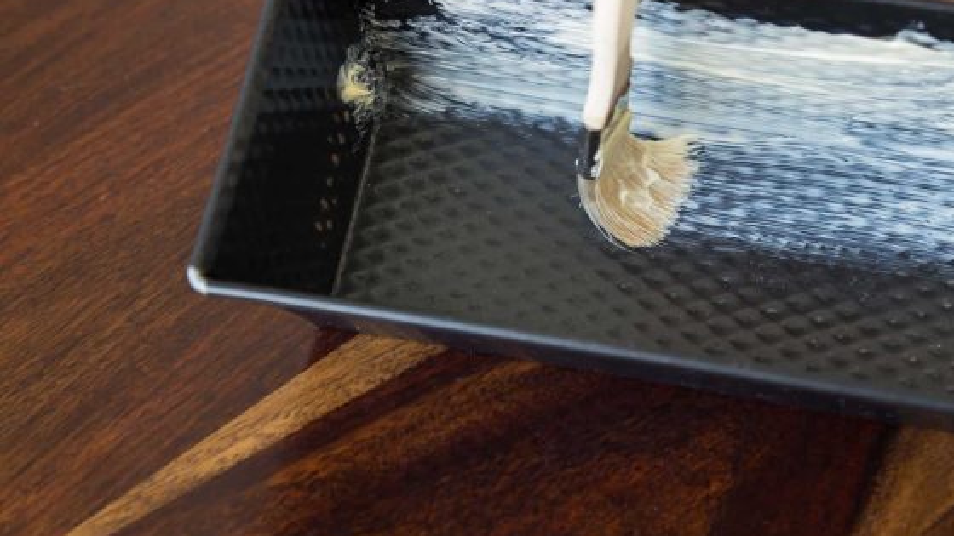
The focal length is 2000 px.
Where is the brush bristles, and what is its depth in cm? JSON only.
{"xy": [637, 184], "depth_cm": 57.4}
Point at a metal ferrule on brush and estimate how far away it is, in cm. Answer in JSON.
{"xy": [597, 142], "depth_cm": 55.4}
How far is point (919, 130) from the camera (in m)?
0.582
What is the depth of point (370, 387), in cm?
53.1
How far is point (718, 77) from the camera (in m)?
0.579
